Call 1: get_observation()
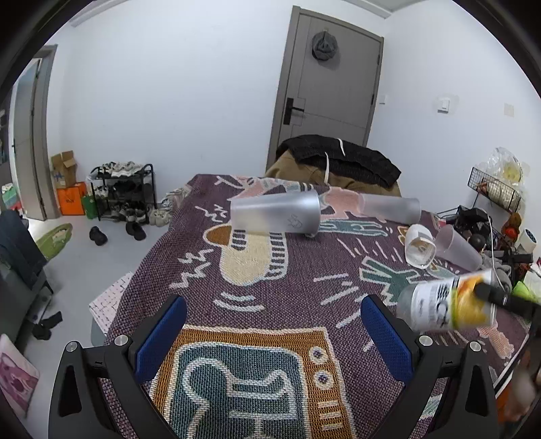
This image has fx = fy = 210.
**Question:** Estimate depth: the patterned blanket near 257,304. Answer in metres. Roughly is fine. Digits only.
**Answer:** 0.24

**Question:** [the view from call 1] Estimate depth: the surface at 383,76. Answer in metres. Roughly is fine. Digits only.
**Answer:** 1.23

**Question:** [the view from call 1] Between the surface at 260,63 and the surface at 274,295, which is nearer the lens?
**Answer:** surface at 274,295

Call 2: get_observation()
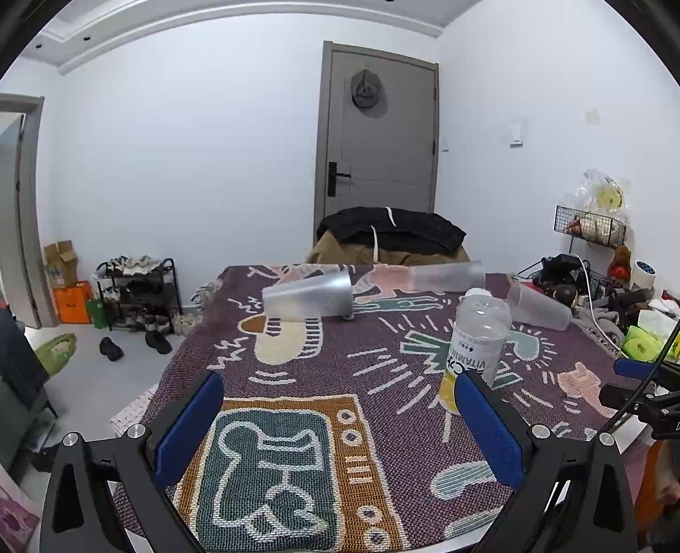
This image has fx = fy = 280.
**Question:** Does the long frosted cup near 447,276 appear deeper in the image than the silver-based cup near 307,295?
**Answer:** yes

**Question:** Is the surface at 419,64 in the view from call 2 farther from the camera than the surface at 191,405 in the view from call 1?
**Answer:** yes

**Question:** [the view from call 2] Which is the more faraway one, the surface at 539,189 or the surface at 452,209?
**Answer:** surface at 452,209

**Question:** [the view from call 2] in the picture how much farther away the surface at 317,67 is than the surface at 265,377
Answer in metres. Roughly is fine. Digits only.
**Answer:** 1.17

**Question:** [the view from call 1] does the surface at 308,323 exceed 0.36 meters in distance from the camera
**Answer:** no

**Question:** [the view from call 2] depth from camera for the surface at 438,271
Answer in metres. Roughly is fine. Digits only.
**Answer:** 0.63

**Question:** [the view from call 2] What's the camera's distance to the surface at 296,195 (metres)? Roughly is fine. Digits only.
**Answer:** 1.77

